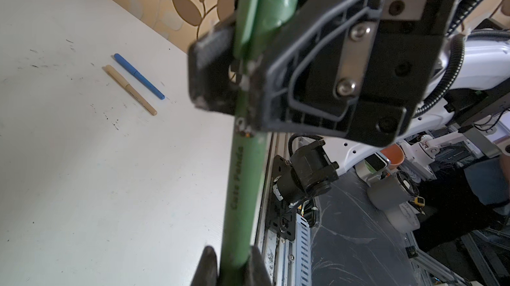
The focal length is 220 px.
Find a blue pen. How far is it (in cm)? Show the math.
Position in the image: (138, 76)
Edges: (114, 54), (163, 99)
Size in pixels = sqrt((163 - 114)^2 + (99 - 54)^2) = 67 px
True size ≈ 14.1 cm
Distance from the camera = focal length * true size / size in pixels = 220 * 14.1 / 67 = 46.3 cm
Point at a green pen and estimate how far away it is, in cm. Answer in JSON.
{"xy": [241, 176], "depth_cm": 7.1}
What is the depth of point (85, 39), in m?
0.473
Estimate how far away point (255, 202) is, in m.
0.076
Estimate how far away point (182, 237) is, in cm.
34.2
